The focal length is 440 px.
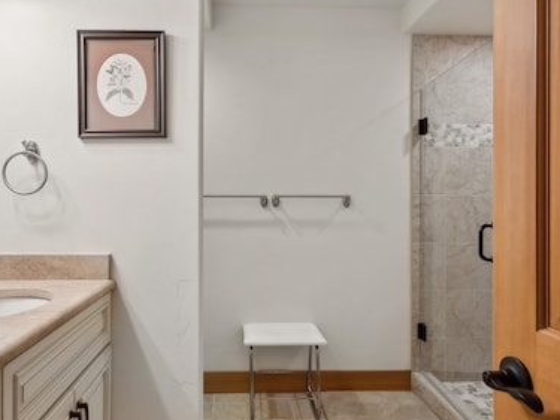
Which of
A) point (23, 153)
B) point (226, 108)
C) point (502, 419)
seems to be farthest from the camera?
point (226, 108)

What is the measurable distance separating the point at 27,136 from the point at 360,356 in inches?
90.3

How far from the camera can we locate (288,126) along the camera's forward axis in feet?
9.10

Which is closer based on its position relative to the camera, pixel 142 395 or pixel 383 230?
pixel 142 395

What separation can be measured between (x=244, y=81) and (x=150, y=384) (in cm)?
183

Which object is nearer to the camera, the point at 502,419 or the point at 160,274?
the point at 502,419

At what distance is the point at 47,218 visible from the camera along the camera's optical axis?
1651mm

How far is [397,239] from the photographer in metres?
2.88

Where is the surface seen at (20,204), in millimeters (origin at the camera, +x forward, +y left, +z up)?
(1638, 1024, 24)

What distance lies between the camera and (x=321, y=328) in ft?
9.31

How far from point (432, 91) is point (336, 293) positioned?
4.60 ft

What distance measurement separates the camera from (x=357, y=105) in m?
2.81

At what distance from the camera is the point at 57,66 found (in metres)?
1.62

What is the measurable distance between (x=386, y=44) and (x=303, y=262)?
1.49 m

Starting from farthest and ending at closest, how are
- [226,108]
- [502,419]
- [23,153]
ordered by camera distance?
[226,108]
[23,153]
[502,419]

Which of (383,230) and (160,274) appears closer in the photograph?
(160,274)

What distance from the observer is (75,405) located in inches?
51.7

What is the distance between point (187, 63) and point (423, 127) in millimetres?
1689

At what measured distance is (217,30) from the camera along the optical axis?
269 centimetres

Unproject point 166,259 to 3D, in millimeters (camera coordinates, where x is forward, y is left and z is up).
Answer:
(1699, 451, -192)

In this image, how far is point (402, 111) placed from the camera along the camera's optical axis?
284 centimetres

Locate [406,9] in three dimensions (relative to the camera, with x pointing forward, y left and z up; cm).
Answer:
(273, -79, 126)

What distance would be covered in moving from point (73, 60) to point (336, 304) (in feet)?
6.75
